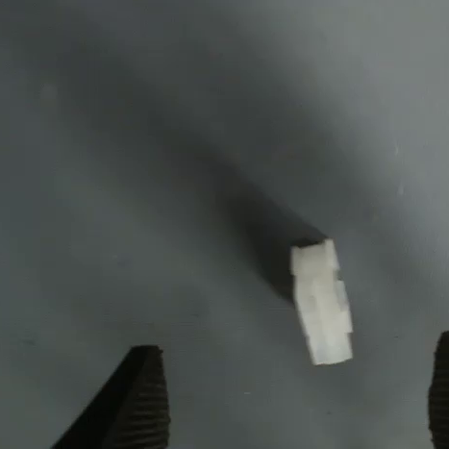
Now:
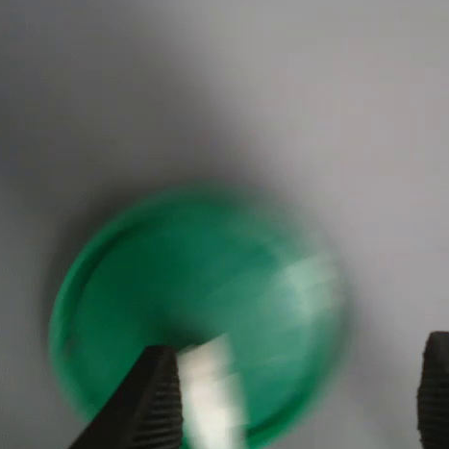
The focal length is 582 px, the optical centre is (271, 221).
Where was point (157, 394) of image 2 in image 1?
on the gripper
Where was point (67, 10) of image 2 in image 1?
out of view
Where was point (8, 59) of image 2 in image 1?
out of view
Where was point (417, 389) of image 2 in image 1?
on the gripper
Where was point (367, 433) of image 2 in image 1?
out of view
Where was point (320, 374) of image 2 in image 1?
out of view
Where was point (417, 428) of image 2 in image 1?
on the gripper
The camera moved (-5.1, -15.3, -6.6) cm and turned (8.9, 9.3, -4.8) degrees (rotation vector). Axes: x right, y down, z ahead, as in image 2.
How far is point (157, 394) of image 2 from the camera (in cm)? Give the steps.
Same point in image 1: it moves with the camera, so can't triangulate
Estimated depth ≈ 13.5 cm
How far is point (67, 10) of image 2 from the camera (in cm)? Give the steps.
Same point in image 1: out of view, so can't triangulate
Estimated depth ≈ 14.7 cm
